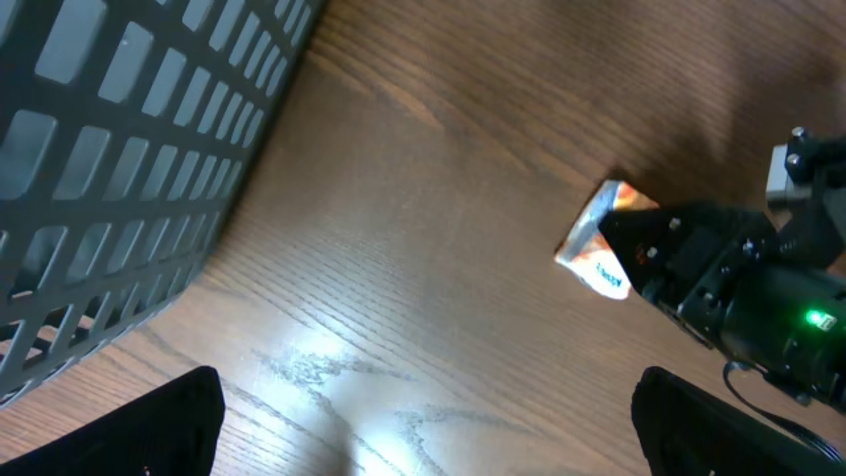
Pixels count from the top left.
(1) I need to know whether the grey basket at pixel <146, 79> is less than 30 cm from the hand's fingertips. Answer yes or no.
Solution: Yes
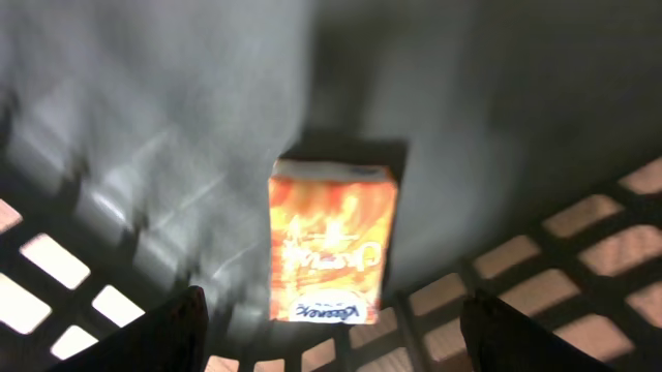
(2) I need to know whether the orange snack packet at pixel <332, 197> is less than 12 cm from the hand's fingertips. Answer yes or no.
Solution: Yes
